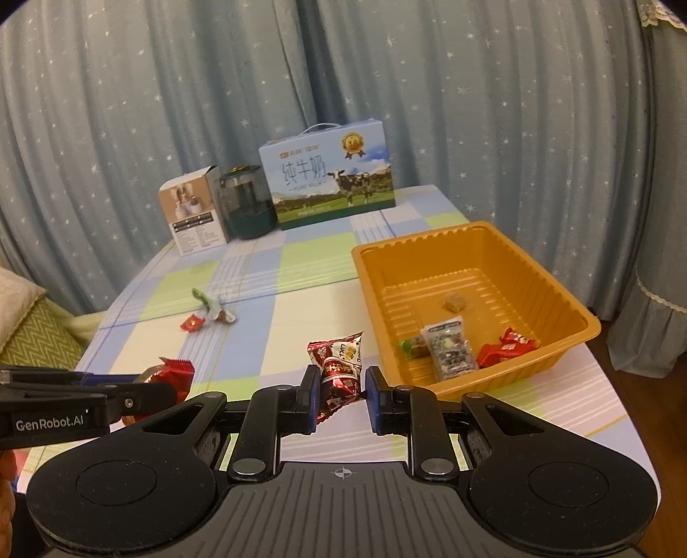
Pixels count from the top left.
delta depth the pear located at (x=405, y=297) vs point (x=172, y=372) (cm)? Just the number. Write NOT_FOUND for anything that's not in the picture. NOT_FOUND
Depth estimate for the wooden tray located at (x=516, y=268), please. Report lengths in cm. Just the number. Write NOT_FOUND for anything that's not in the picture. NOT_FOUND
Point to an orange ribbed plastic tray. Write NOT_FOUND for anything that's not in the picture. (x=571, y=326)
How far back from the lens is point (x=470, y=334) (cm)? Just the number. 36.4
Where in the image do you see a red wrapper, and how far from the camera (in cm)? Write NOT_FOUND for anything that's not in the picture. (x=507, y=347), 29.7 centimetres
